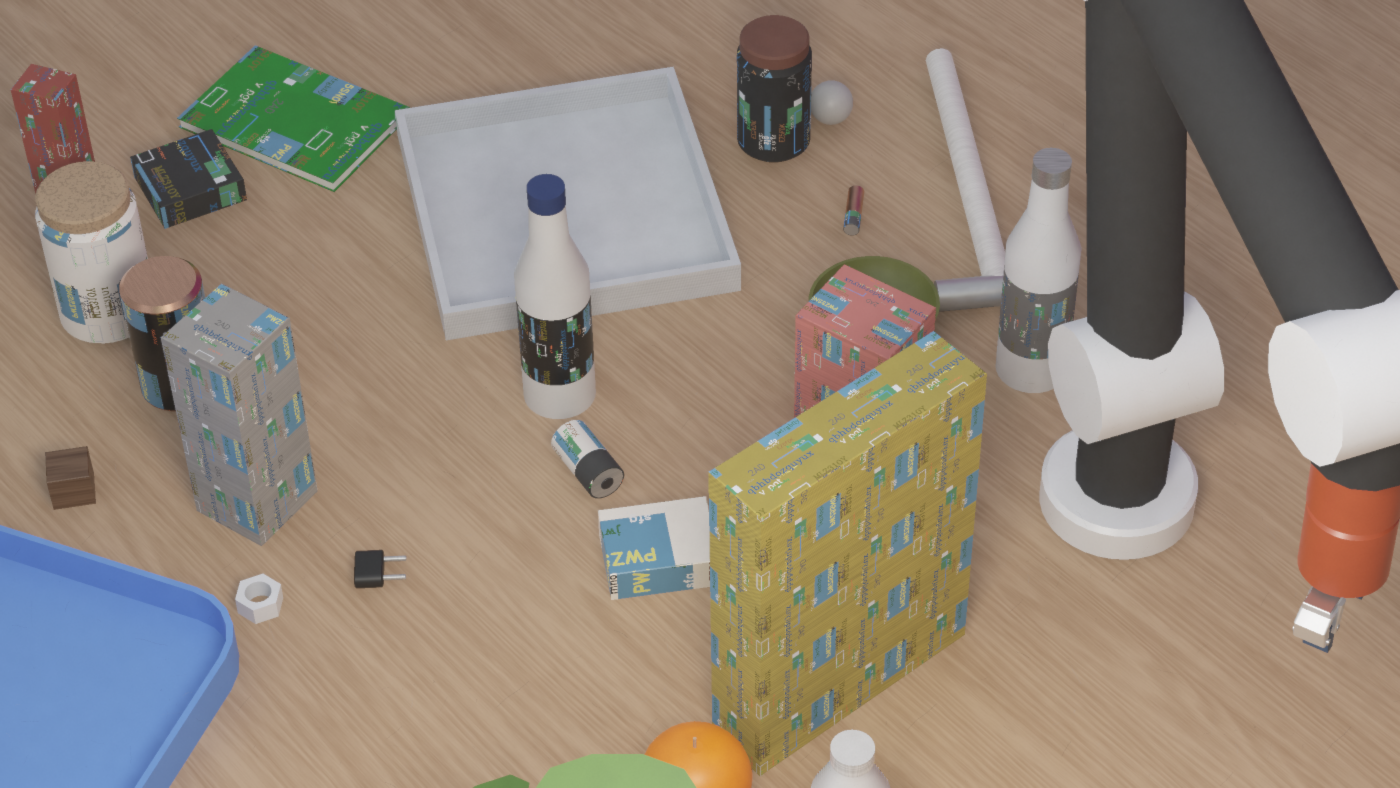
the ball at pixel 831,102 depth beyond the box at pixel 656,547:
0.36 meters
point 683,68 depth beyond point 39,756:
0.54 meters
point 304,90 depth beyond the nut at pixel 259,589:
0.40 meters
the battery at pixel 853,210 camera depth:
2.55 meters
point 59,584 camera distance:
2.29 meters
